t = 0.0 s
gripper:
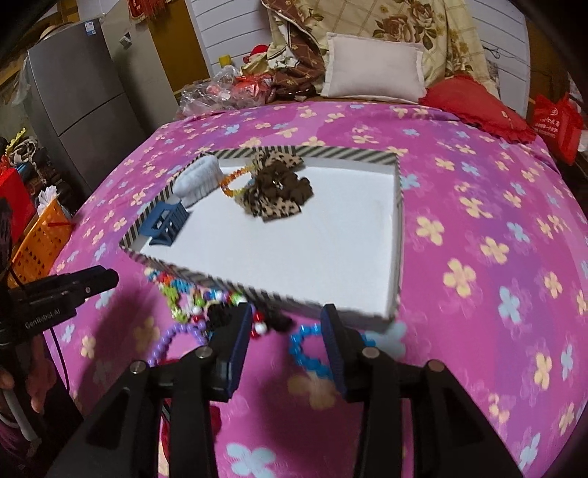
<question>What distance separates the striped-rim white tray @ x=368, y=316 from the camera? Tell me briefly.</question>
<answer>About 138 millimetres.</answer>
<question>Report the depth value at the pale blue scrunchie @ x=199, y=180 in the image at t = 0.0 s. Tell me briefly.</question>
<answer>302 millimetres from the camera.</answer>
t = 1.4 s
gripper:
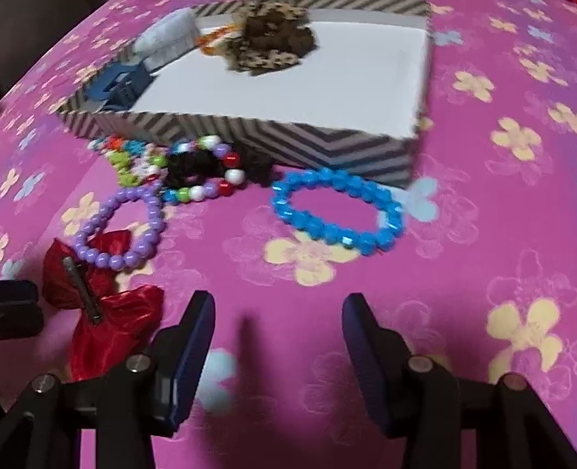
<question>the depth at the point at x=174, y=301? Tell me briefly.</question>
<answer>Close to 166 millimetres.</answer>
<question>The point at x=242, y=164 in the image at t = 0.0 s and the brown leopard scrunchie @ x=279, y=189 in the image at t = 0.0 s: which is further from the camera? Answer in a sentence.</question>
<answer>The farther one is the point at x=242, y=164 in the image at t = 0.0 s.</answer>
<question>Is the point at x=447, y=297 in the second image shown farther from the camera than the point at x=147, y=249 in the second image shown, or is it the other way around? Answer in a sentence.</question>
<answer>The point at x=147, y=249 in the second image shown is deeper.</answer>
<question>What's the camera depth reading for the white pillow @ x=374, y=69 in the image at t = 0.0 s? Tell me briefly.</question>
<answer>578 millimetres.</answer>
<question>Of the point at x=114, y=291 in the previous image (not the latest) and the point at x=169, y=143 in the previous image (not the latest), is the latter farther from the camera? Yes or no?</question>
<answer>Yes.</answer>
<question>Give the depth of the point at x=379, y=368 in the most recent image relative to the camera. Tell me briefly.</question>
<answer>Looks like 79 millimetres.</answer>
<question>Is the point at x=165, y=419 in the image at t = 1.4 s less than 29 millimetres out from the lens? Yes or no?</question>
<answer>No.</answer>
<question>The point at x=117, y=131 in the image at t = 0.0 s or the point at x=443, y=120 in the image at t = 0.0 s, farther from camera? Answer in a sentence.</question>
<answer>The point at x=117, y=131 in the image at t = 0.0 s is the farther one.</answer>
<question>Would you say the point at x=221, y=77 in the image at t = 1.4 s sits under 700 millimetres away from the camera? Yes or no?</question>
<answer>Yes.</answer>
